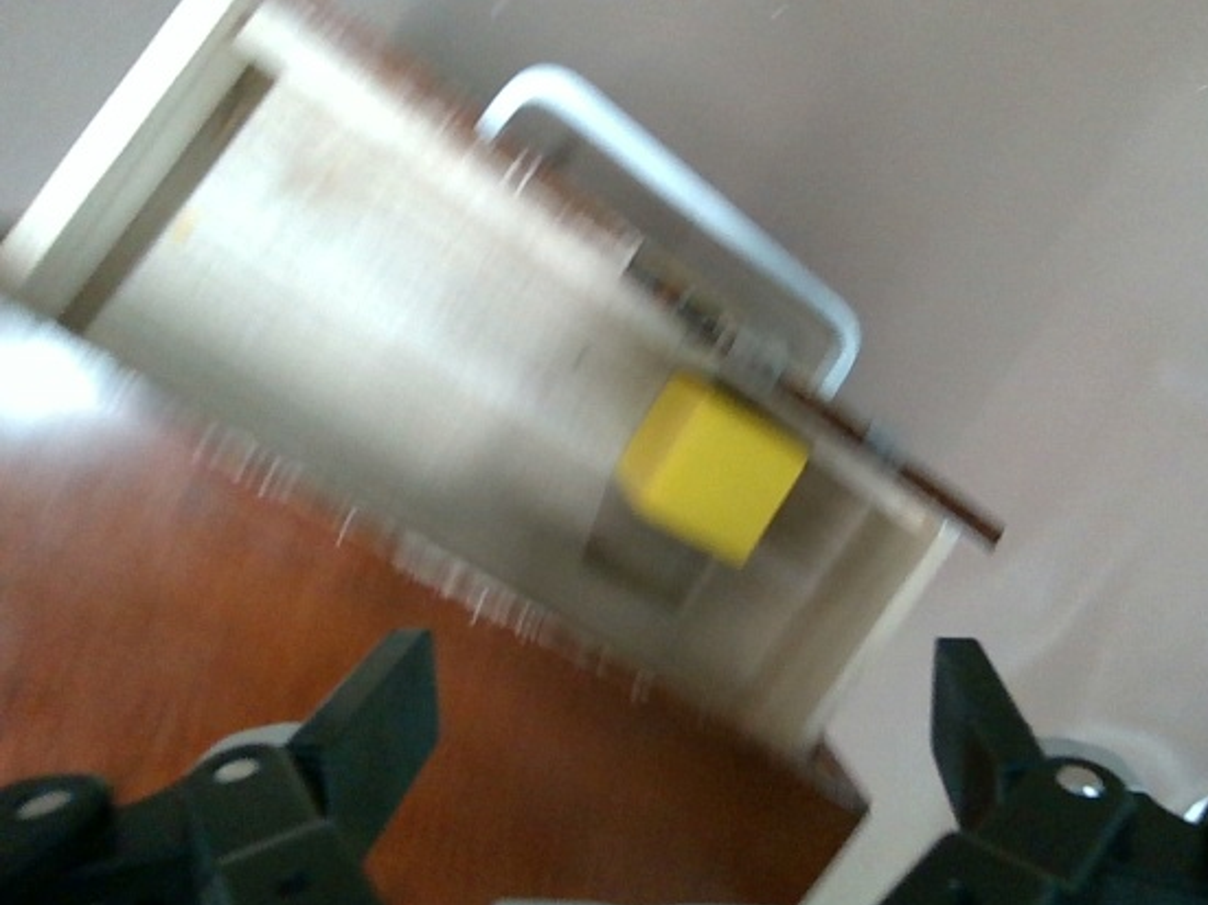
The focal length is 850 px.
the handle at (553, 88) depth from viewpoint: 28.0 cm
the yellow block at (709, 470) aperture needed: 6.1 cm
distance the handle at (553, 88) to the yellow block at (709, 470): 14.2 cm
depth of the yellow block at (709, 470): 31.0 cm
